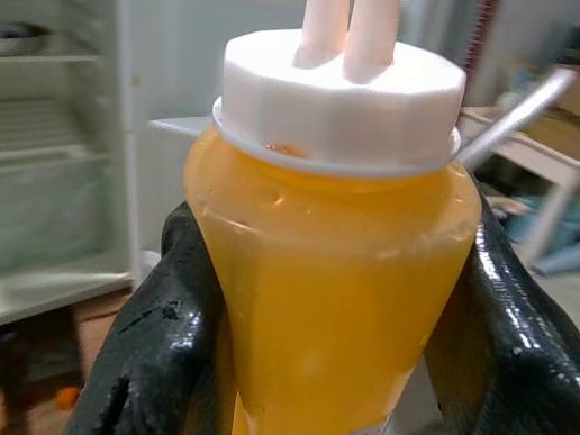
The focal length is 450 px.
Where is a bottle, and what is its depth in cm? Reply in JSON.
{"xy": [336, 211], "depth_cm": 5.9}
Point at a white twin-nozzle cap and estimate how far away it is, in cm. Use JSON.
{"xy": [329, 99], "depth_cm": 5.7}
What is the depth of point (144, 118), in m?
0.592
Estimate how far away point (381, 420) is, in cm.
8.2
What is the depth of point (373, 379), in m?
0.072
